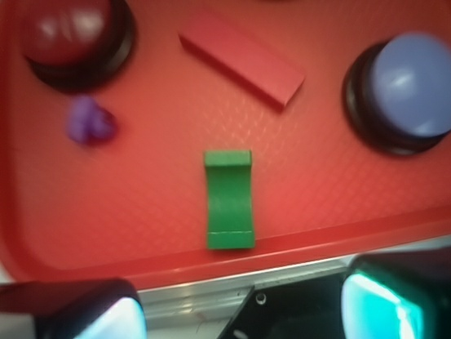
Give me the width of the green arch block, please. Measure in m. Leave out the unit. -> 0.029
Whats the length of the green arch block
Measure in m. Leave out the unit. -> 0.062
